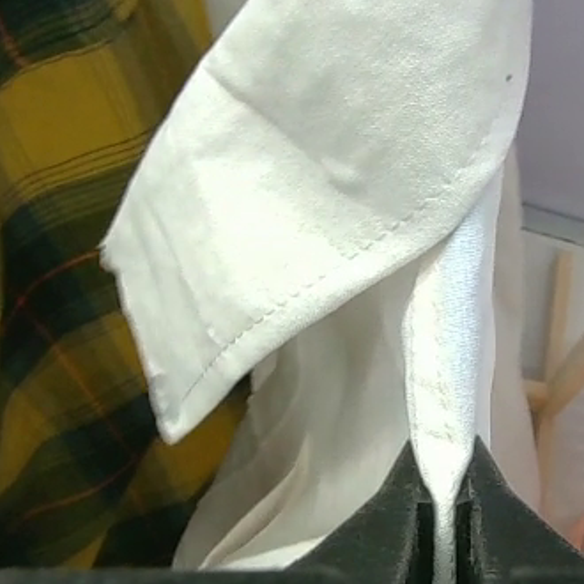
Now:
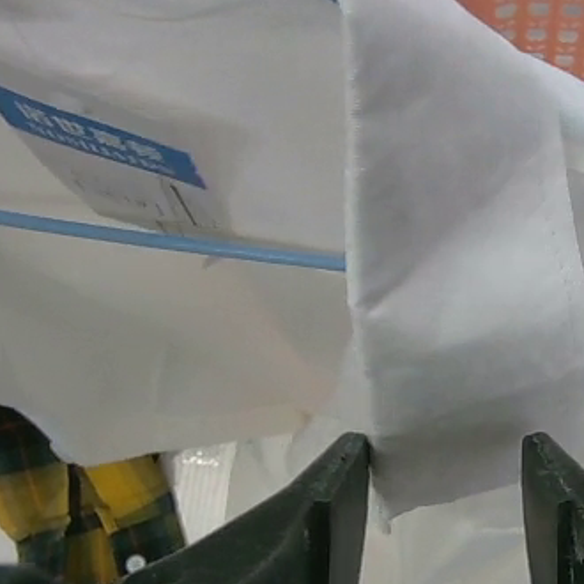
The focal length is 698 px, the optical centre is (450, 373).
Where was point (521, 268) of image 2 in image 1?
out of view
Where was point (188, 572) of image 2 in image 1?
on the gripper
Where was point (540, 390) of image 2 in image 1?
out of view
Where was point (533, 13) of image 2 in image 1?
out of view
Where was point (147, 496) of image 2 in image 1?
out of view
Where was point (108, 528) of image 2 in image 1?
out of view
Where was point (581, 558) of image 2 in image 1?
on the gripper
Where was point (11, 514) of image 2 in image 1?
out of view
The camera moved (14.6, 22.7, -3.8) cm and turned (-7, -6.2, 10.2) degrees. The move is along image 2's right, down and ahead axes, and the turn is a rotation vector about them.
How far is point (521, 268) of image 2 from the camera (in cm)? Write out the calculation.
Match in image 1: out of view, so can't triangulate
Depth ≈ 14.3 cm
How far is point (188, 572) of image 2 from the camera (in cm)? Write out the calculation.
Match in image 1: it moves with the camera, so can't triangulate
Depth ≈ 7.7 cm
